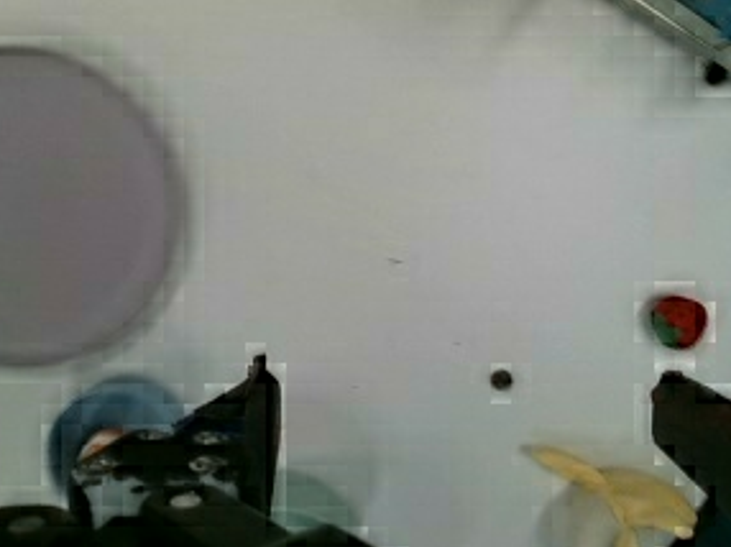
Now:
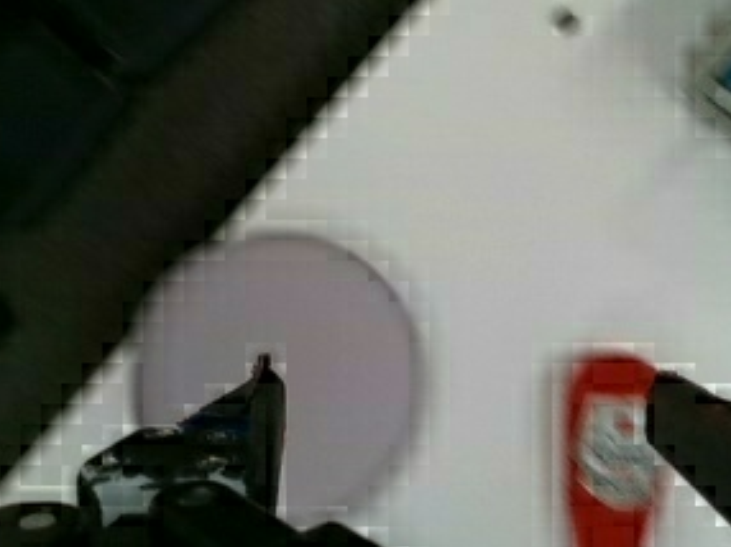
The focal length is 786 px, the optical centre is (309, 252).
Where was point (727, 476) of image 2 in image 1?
on the gripper
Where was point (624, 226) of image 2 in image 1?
out of view
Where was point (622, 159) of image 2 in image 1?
out of view
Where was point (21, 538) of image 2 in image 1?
on the gripper
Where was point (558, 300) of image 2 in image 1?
out of view
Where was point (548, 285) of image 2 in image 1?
out of view
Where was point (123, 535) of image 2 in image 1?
on the gripper
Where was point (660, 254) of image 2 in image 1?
out of view
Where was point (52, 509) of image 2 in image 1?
on the gripper
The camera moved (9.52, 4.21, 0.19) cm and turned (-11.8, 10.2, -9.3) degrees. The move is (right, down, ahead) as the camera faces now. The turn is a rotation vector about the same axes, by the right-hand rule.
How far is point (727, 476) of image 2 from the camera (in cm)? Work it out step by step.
In image 1: it moves with the camera, so can't triangulate
Estimated depth: about 14.1 cm
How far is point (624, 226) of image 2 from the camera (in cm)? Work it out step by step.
In image 1: out of view, so can't triangulate
Estimated depth: about 53.2 cm
